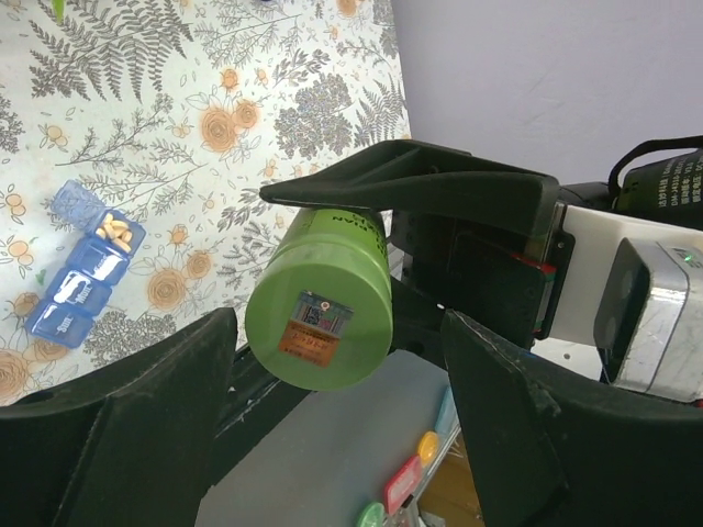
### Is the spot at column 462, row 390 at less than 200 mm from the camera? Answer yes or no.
Yes

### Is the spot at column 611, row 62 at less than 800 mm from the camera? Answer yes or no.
Yes

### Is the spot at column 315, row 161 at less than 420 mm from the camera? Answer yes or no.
No

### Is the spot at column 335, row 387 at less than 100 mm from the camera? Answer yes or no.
No

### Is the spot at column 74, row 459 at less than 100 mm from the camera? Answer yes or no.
Yes

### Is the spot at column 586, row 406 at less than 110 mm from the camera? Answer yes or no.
Yes

